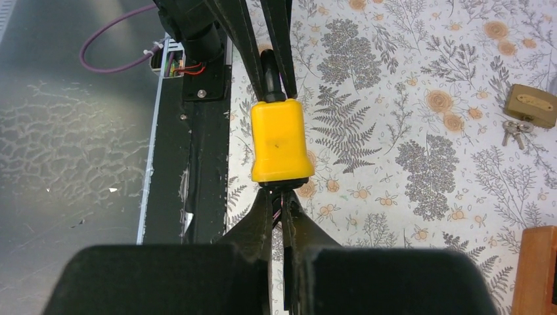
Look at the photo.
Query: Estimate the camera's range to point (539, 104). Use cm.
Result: around 41.6 cm
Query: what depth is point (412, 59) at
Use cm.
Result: around 47.6 cm
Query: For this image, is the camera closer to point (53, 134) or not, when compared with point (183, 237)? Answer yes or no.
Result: no
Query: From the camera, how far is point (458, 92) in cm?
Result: around 45.0 cm
